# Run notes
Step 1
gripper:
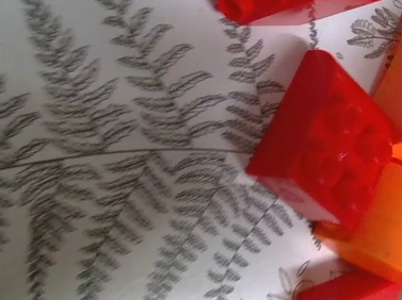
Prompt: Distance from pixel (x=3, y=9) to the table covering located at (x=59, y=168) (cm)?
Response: 3.8 centimeters.

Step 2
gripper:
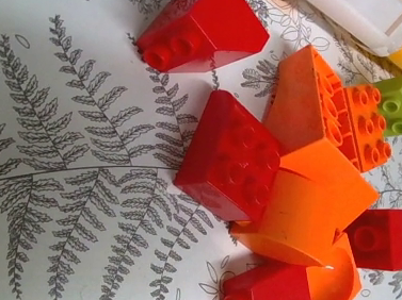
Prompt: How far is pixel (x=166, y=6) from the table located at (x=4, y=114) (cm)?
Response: 7.8 centimeters.

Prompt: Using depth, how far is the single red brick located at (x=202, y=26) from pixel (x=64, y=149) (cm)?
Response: 6.1 centimeters.

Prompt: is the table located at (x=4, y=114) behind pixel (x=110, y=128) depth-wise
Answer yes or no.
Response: No.

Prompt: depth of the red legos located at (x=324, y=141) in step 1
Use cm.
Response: 11.7 centimeters.

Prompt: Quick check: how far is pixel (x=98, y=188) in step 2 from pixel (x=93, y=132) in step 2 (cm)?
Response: 1.9 centimeters.

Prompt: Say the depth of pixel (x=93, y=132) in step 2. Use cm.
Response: 14.1 centimeters.

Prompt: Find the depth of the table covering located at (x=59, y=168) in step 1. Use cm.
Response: 9.9 centimeters.

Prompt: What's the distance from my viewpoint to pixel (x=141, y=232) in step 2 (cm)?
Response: 14.9 centimeters.

